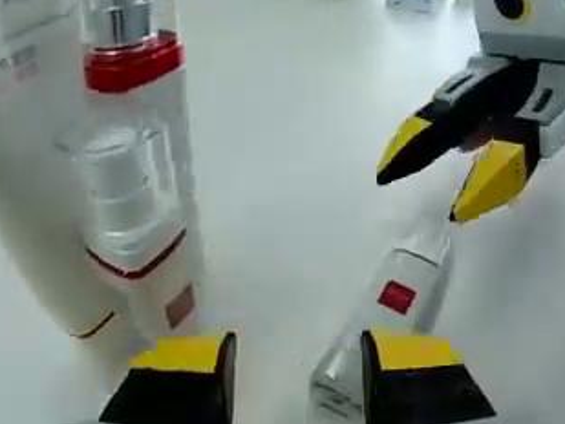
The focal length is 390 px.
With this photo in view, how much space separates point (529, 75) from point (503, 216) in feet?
0.254

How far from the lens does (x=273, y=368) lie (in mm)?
147

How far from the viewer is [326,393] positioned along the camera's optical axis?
0.435 ft

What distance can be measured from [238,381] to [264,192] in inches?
4.20

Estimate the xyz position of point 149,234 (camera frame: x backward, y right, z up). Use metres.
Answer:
(-0.108, -0.039, -0.007)

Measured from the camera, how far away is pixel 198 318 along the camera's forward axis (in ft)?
0.540

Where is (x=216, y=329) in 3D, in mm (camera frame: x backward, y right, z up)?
(-160, -28, -51)

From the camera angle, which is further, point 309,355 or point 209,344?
point 309,355

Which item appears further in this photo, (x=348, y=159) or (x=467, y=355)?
(x=348, y=159)

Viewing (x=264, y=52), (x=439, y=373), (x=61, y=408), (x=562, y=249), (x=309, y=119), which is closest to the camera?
(x=439, y=373)

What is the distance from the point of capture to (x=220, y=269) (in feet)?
0.597

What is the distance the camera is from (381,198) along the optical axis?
0.675 feet

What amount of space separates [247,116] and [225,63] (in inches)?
3.82

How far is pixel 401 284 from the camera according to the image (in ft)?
0.540

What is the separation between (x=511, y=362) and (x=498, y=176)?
0.080 m

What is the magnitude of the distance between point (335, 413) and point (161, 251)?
0.087 meters

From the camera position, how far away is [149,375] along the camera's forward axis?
84 millimetres

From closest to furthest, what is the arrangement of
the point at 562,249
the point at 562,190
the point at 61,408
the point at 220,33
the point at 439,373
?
the point at 439,373 < the point at 61,408 < the point at 562,249 < the point at 562,190 < the point at 220,33

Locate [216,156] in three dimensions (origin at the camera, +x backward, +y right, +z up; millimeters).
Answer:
(-241, -42, 35)

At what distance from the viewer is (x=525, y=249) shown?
0.560ft

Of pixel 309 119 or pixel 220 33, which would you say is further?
pixel 220 33

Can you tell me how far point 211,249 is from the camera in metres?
0.191

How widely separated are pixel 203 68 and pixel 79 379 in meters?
0.279
